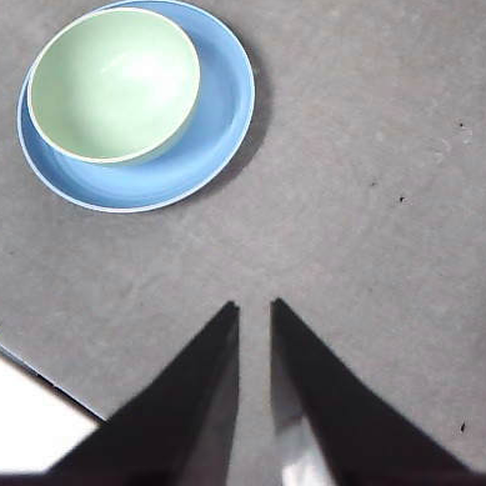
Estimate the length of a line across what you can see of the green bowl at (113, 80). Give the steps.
True span ≈ 12.5 cm
Edges: (113, 9), (113, 163)
Span in the image = 163 − 9 = 154 px
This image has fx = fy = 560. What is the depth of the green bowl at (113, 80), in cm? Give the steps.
Distance from the camera = focal length × true span ÷ span in the image = 560 × 12.5 ÷ 154 = 45.5 cm
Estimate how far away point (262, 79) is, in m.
0.50
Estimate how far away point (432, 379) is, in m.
0.40
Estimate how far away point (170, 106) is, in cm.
48.1
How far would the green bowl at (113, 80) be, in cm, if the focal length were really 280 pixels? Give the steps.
Distance from the camera = focal length × true span ÷ span in the image = 280 × 12.5 ÷ 154 = 22.7 cm
